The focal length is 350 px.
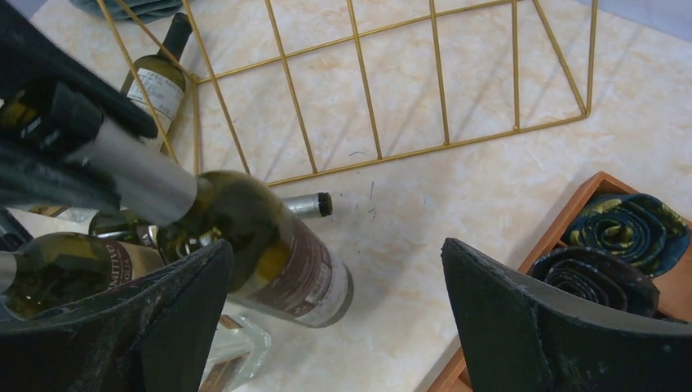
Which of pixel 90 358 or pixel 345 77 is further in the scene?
pixel 345 77

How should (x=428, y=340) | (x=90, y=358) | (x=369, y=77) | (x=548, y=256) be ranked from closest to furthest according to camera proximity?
(x=90, y=358)
(x=548, y=256)
(x=428, y=340)
(x=369, y=77)

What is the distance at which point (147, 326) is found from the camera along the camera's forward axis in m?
0.08

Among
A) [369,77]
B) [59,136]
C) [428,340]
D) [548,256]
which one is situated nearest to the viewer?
[59,136]

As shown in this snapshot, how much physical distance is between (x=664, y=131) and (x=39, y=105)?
1.825ft

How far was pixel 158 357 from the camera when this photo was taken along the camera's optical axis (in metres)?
0.09

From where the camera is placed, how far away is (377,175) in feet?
1.48

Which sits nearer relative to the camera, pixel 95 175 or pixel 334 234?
pixel 95 175

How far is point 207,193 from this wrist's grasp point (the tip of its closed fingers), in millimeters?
75

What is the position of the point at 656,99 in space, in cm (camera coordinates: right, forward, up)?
(37.2, 41.9, 11.9)

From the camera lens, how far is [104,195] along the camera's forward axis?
0.13 metres

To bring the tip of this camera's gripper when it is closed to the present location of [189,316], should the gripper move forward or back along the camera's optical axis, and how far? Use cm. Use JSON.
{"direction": "back", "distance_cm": 4.2}

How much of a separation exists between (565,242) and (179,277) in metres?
0.36

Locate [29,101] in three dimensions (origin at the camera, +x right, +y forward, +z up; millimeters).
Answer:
(-105, 116, 32)

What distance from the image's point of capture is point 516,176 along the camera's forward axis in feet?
1.38

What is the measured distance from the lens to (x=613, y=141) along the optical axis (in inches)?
16.27

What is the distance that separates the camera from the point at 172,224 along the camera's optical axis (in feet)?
0.55

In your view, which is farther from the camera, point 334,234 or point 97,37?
point 97,37

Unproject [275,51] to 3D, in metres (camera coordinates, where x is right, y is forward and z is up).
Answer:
(-0.108, 0.534, 0.223)

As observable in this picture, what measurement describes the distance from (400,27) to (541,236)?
34.2 centimetres

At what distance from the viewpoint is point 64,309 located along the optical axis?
0.08m

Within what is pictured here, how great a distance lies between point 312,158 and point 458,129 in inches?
7.45

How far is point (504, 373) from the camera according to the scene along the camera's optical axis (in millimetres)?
94

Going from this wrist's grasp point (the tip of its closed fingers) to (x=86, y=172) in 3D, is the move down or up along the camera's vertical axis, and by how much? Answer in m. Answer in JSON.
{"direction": "up", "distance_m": 0.030}

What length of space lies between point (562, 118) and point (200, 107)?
1.633 feet

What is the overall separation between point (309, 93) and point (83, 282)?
1.152ft

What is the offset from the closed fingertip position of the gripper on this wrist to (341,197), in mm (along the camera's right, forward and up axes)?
(-2, 301, 22)
